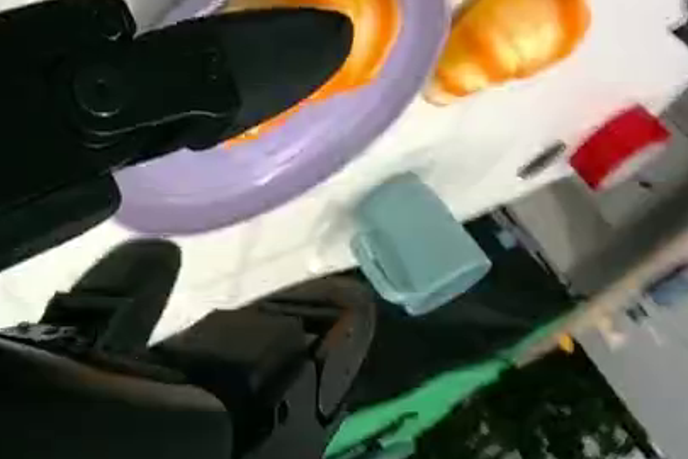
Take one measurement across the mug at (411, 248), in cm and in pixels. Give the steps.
Real size ≈ 11.4 cm
Endpoints: (367, 194), (451, 298)
Apparent size = √((451 − 367)² + (298 − 194)²) = 134 px
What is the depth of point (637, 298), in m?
2.15
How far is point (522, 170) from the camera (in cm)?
69.0
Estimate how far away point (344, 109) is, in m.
0.39
